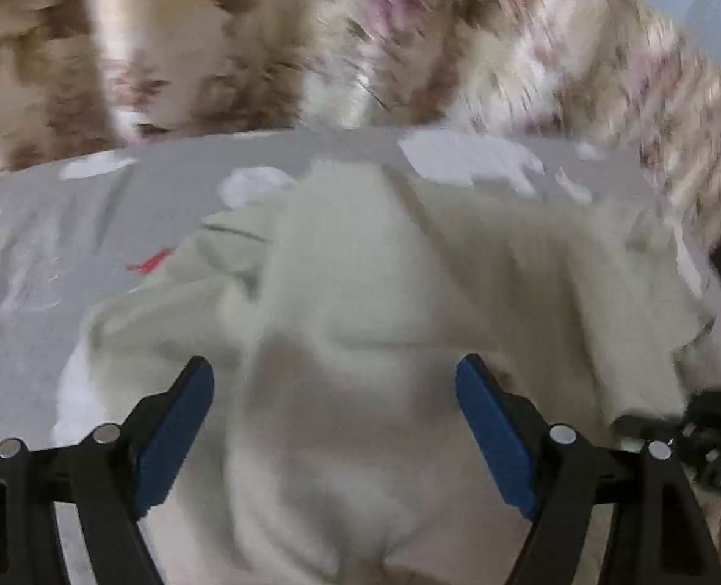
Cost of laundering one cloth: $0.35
Which one is closer up, the floral curtain located at (210,8) or pixel (534,36)? The floral curtain located at (210,8)
Pixel (224,285) and pixel (536,480): which is further from the camera? Pixel (224,285)
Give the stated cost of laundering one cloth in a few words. $0.35 per cloth
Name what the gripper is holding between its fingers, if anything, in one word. Nothing
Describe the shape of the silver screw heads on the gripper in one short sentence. The silver screw heads are round.
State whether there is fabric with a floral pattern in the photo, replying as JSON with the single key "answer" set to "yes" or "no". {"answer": "yes"}
